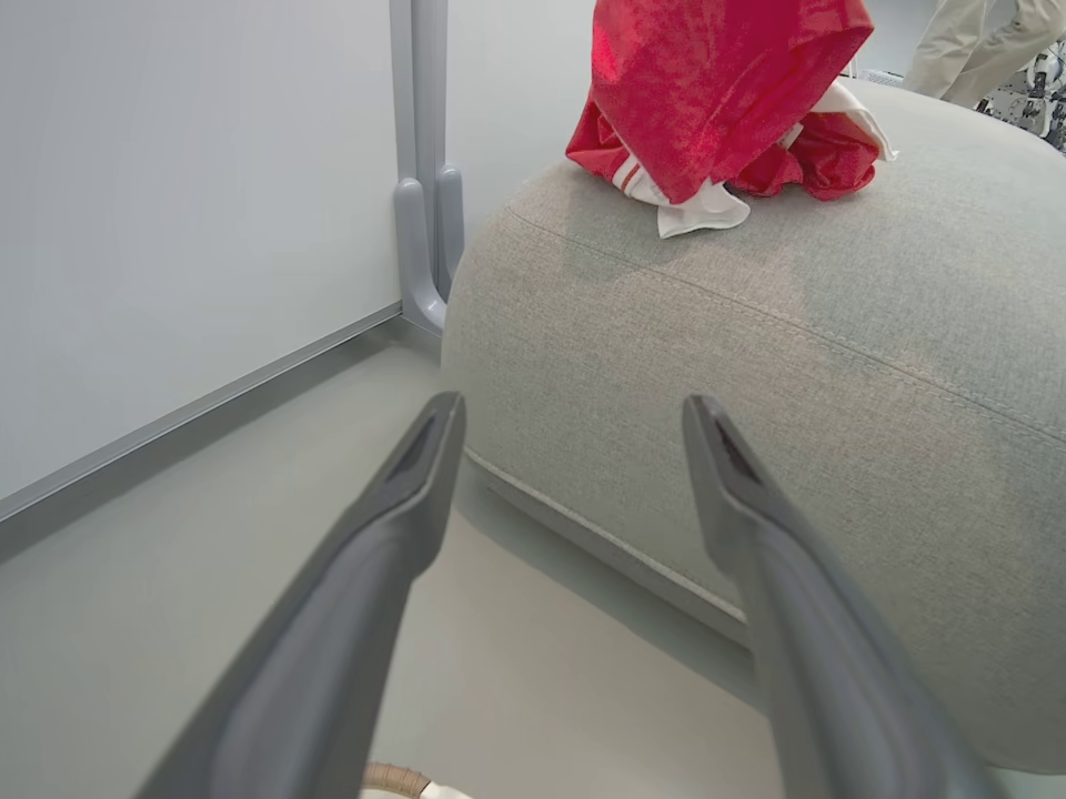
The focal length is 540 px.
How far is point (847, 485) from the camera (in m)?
0.307
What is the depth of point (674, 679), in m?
0.469
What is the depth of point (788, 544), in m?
0.075
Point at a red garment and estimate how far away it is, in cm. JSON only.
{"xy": [723, 77], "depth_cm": 28.6}
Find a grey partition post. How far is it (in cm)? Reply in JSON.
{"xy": [418, 223], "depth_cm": 66.8}
